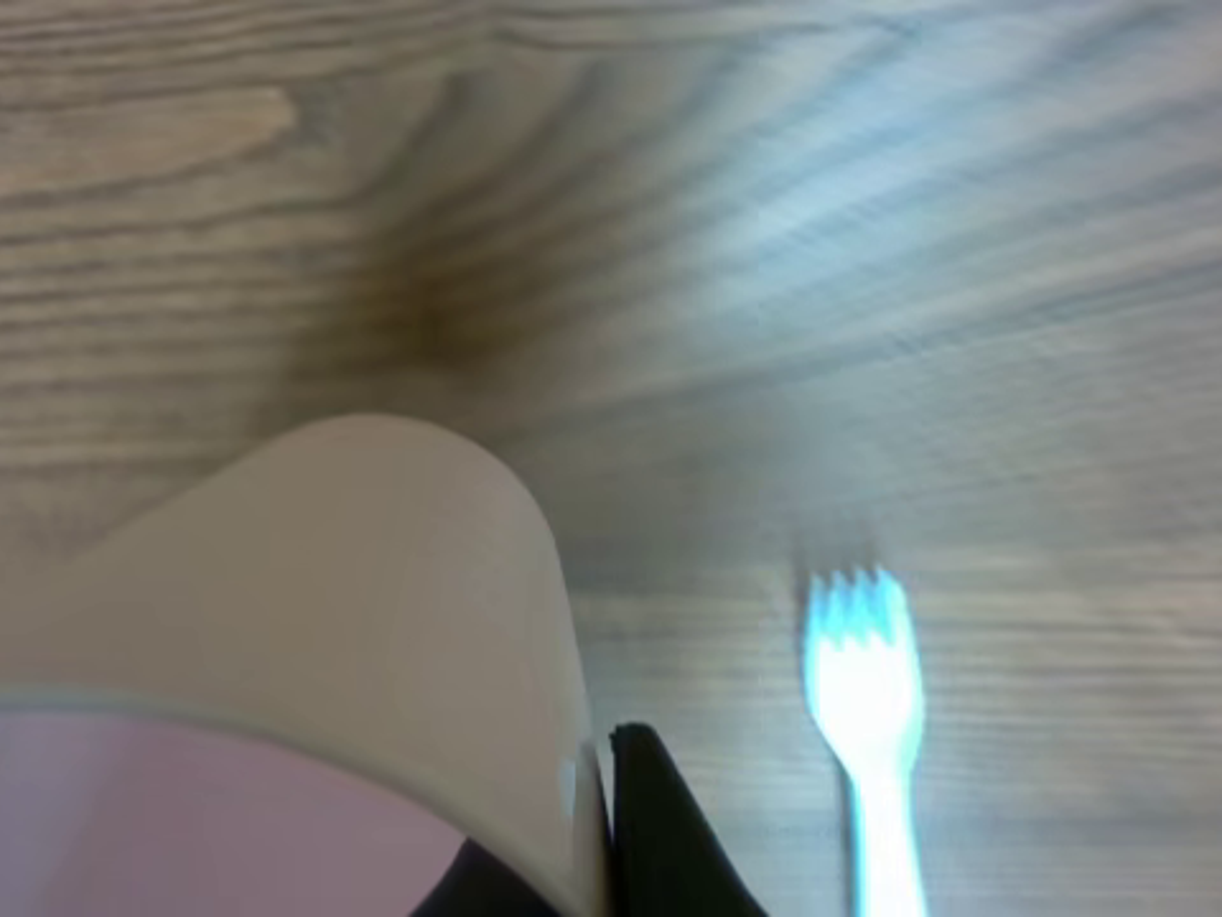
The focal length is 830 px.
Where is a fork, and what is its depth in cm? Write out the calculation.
Location: (864, 683)
Edges: (829, 743), (920, 742)
Apparent size = sqrt((920 - 829)^2 + (743 - 742)^2) = 91 px
True size ≈ 2.4 cm
Distance = focal length * true size / apparent size = 830 * 2.4 / 91 = 21.9 cm
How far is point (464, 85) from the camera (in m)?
0.178
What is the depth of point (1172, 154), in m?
0.171
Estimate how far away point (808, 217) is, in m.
0.180
